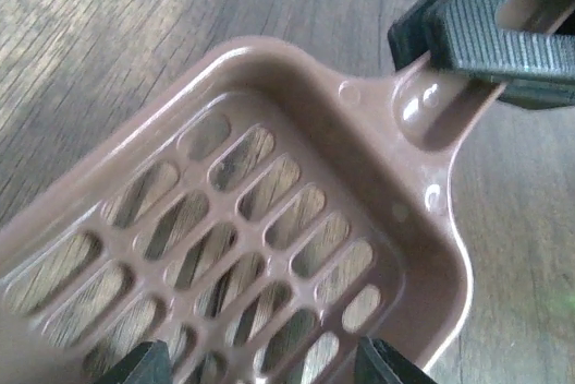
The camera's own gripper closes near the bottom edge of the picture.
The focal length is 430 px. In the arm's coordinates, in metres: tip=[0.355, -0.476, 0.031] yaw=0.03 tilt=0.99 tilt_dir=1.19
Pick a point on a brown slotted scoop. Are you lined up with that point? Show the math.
Brown slotted scoop: at (198, 234)
Where the gripper would land if it went straight down: (228, 372)
Offset right in the image ≈ -0.012 m
Offset up in the image ≈ 0.033 m
Image right, in the arm's axes = (cos(yaw), sin(yaw)) = (cos(0.03), sin(0.03)) = (1.000, 0.030)
Image up, in the arm's axes = (-sin(yaw), cos(yaw)) = (-0.030, 1.000)
Move = offset right · image right + offset up · image up = -0.012 · (1.000, 0.030) + 0.033 · (-0.030, 1.000) = (-0.013, 0.033) m
Target = tip + move = (0.355, -0.476) + (-0.013, 0.033) = (0.342, -0.443) m
Distance to move = √((-0.013)² + 0.033²) = 0.035 m
Lined up (within 0.02 m)? 0.035 ≥ 0.02, so no
